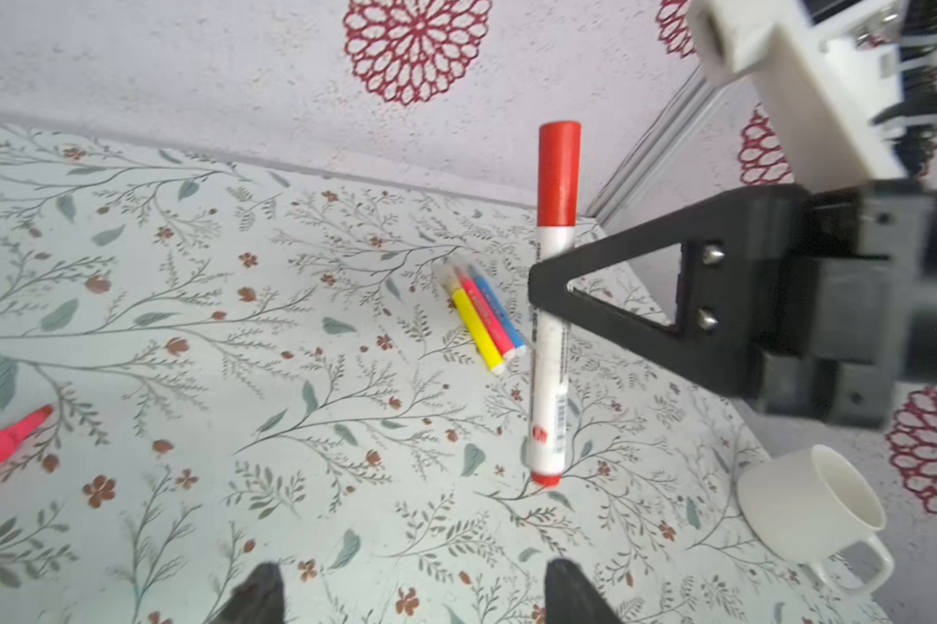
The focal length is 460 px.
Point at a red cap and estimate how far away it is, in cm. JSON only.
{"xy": [558, 139], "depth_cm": 18.2}
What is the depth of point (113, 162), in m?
0.426
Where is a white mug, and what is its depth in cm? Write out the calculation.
Position in the image: (812, 508)
Opposite edges: (781, 557), (864, 479)
Apparent size = √((864 − 781)² + (557 − 479)²) = 114 px
Actual size ≈ 11.1 cm
Distance from the camera = focal length × actual size / apparent size = 460 × 11.1 / 114 = 44.8 cm
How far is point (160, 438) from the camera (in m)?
0.303
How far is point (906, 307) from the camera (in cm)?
12.3
